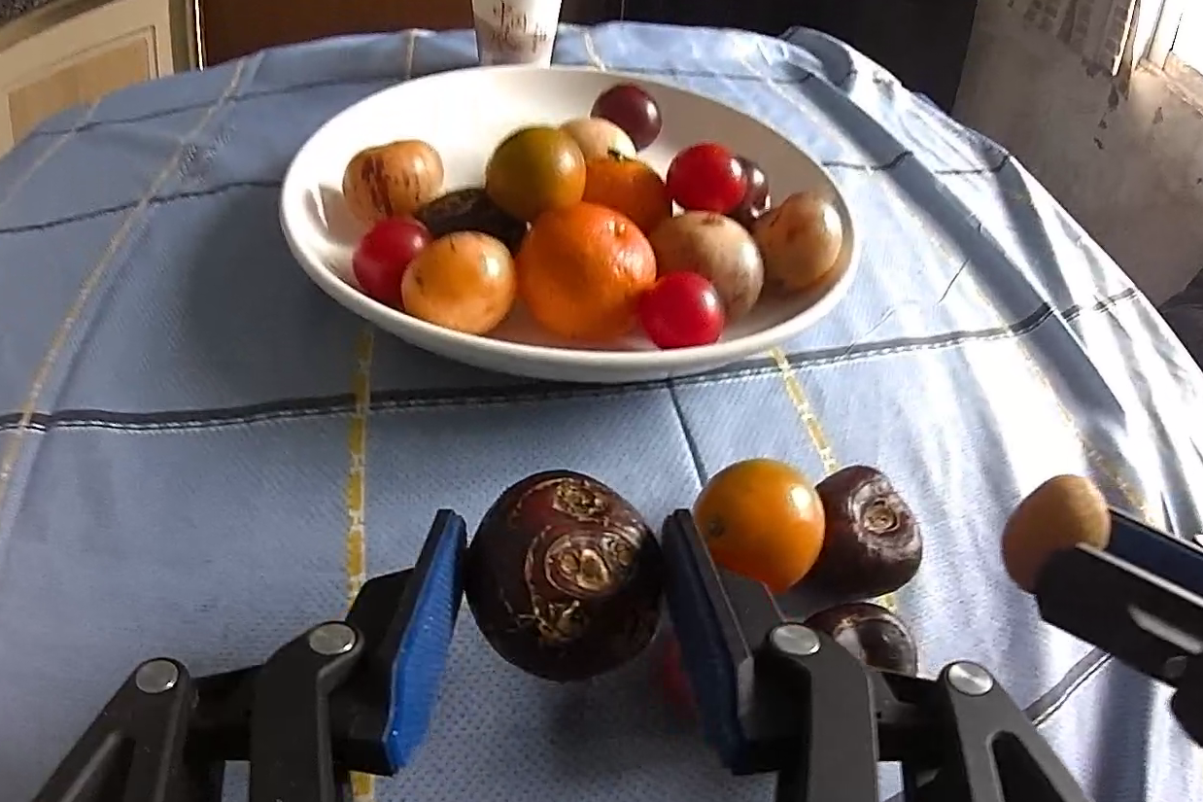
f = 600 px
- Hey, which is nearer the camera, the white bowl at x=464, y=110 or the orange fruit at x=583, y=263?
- I'd say the orange fruit.
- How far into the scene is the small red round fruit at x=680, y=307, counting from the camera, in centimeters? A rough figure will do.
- It's 18 cm away.
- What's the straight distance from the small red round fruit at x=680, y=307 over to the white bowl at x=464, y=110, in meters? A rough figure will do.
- That's roughly 0.21 m.
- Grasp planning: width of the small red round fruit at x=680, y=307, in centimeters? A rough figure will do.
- I'd estimate 3 cm.
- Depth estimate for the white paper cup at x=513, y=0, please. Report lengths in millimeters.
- The camera is 356 mm from the white paper cup at x=513, y=0.
